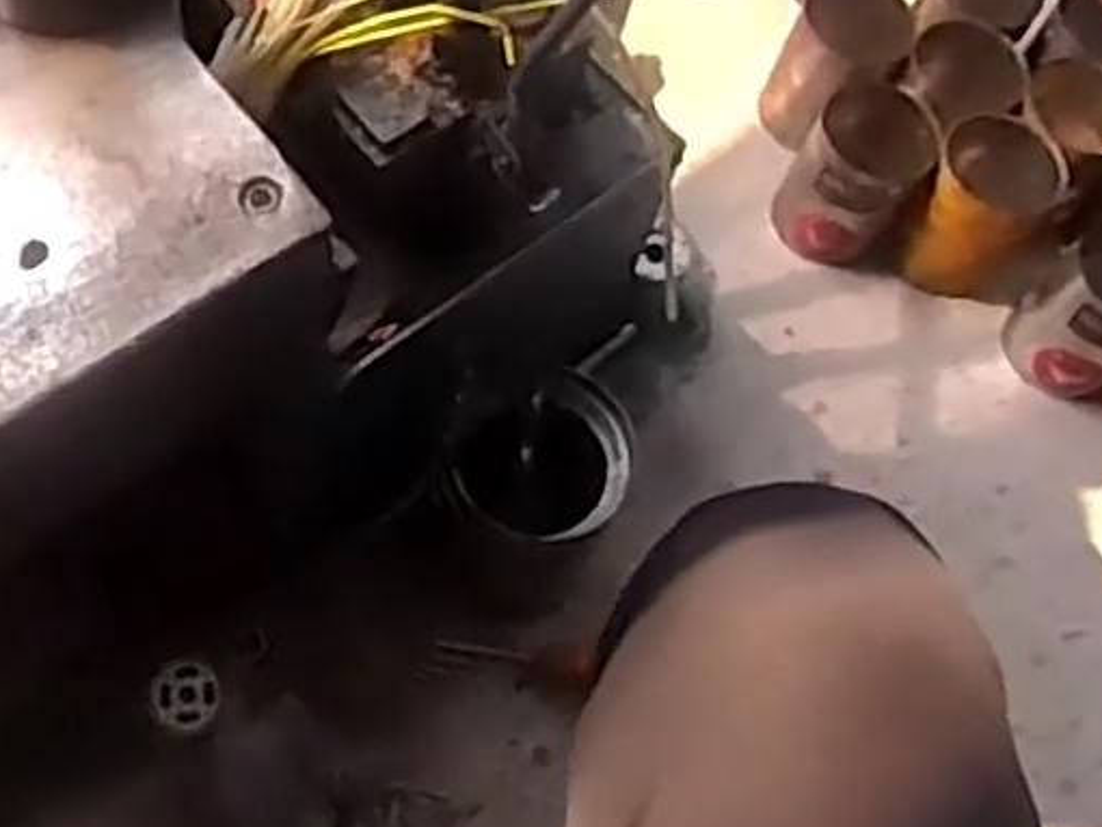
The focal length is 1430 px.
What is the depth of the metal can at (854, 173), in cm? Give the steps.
Edges: (911, 96), (787, 249)
True span ≈ 15.6 cm
Apparent span = √((911 - 787)² + (249 - 96)²) = 197 px
Depth = focal length · true span / apparent span = 1430 · 15.6 / 197 = 113.2 cm
